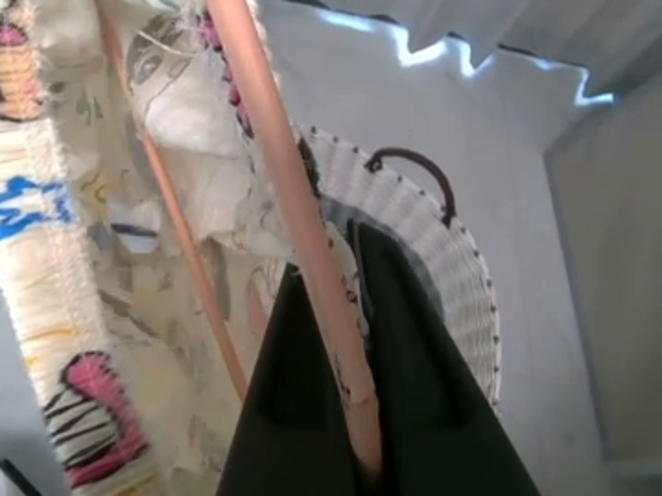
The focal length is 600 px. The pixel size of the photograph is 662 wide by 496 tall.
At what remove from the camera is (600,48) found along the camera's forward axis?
169.7cm

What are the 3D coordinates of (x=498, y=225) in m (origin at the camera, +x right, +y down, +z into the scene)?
(0.404, -0.054, 1.485)

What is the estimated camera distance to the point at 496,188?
1.52m

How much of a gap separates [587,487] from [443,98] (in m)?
0.98

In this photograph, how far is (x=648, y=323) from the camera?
1.29m

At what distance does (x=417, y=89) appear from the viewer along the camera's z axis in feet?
5.09

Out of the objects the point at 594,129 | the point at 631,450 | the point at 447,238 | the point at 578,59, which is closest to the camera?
the point at 447,238

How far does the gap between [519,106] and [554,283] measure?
0.49 metres

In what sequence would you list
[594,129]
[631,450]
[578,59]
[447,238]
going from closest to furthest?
[447,238]
[631,450]
[594,129]
[578,59]

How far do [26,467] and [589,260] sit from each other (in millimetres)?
1271

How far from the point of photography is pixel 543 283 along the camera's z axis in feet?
4.81

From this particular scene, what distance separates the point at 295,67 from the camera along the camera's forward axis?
146.8 cm

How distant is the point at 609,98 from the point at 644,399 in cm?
88.0

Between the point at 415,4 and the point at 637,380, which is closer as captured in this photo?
the point at 637,380

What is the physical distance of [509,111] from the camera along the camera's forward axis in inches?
63.56

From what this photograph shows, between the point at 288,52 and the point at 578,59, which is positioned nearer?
the point at 288,52

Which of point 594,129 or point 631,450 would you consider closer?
point 631,450

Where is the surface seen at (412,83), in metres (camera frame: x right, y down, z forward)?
(0.204, -0.421, 1.554)

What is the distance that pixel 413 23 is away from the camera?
61.40 inches

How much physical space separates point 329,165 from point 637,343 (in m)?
0.82

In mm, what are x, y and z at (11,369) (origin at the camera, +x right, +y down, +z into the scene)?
(-570, 217, 1021)

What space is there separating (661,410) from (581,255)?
39.5 centimetres

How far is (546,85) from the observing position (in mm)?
1683
